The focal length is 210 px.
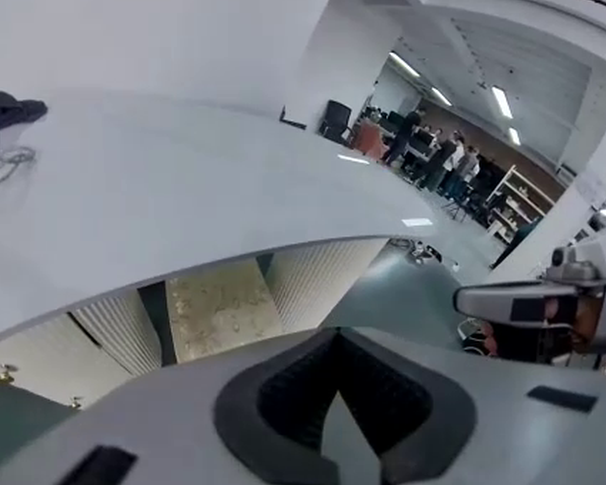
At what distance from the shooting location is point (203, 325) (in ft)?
1.52

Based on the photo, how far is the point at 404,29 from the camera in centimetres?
247.3

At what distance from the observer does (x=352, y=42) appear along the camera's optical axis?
261.2 cm

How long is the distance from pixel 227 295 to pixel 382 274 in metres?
1.22

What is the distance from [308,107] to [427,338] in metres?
3.77

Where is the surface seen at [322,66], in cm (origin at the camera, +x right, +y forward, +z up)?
(25.2, 284.6, 287.9)

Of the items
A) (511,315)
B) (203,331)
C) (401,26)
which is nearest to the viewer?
(511,315)

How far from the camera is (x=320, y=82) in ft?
10.00

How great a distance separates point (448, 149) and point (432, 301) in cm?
420.0

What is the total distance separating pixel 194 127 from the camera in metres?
0.36

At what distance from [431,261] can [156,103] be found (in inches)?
84.59

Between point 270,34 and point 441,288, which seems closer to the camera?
point 270,34

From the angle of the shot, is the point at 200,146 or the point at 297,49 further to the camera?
the point at 297,49

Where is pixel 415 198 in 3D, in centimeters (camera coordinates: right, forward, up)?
(30.8, 53.0, 11.7)

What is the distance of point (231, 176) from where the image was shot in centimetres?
29.4

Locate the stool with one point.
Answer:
[218, 308]

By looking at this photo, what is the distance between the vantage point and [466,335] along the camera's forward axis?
121.3 centimetres

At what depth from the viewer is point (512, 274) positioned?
131.0 cm
